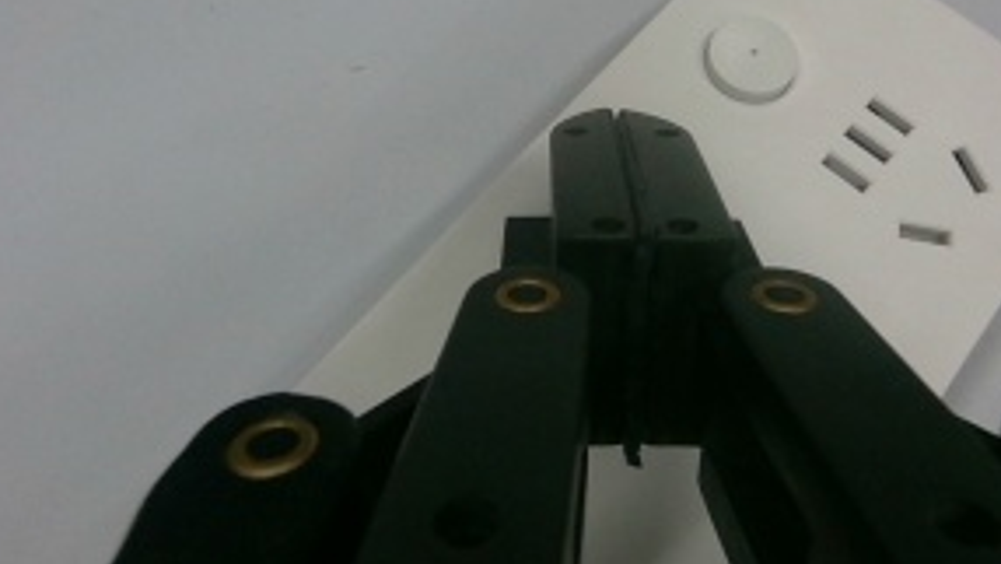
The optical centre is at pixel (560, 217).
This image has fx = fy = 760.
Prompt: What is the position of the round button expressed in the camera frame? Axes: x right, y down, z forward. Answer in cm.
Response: (3.1, -2.5, 12.3)

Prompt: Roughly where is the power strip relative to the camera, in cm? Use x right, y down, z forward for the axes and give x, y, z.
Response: (4.9, 0.2, 11.4)

